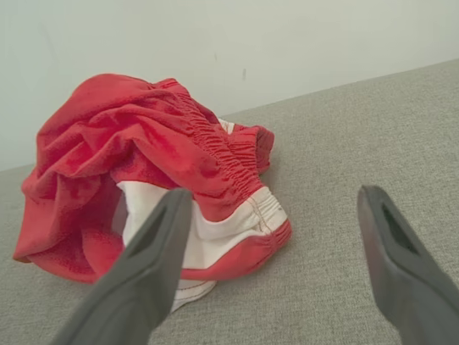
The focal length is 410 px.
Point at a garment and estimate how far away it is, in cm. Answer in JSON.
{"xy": [132, 142], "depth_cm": 21.4}
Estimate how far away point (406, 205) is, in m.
0.263
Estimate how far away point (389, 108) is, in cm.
37.9
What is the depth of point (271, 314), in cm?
22.7
